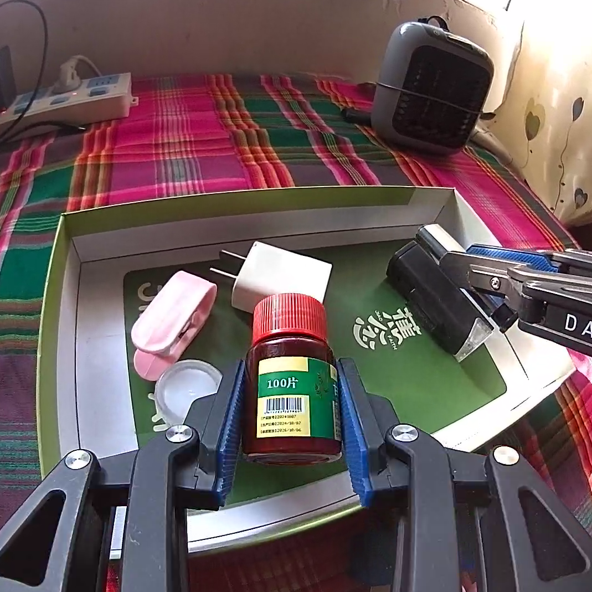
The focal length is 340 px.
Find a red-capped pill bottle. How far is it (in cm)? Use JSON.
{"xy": [294, 396], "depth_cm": 9.5}
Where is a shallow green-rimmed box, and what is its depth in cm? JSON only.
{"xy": [232, 200], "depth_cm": 16.5}
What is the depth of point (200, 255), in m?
0.176
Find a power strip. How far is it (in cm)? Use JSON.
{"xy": [29, 114], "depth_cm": 22.0}
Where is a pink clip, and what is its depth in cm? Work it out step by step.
Location: (173, 317)
Edges: (147, 307), (191, 340)
Span in pixels = √((191 - 147)² + (340 - 307)²) = 55 px
Physical span ≈ 2.2 cm
Depth = focal length × physical span / span in pixels = 340 × 2.2 / 55 = 13.6 cm
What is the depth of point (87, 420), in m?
0.112
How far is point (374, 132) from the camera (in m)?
0.329
